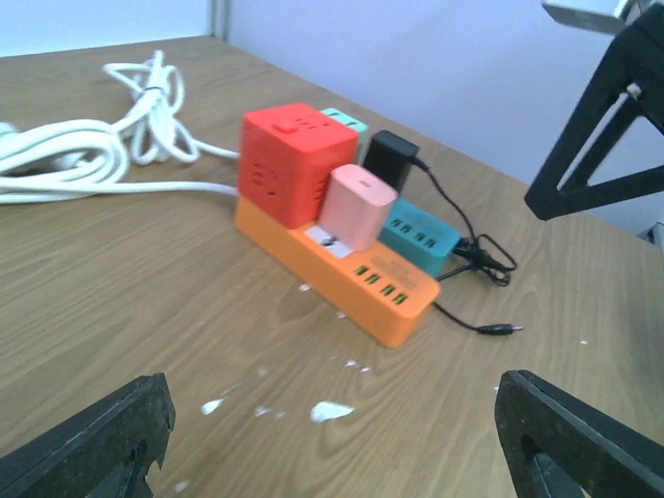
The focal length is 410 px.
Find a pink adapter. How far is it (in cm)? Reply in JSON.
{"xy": [358, 201], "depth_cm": 25.8}
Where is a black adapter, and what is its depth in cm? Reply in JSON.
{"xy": [390, 153], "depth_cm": 30.7}
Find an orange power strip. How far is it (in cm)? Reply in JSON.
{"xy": [381, 291], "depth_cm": 25.7}
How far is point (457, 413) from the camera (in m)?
0.24
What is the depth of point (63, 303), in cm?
23.2
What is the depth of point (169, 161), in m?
0.36
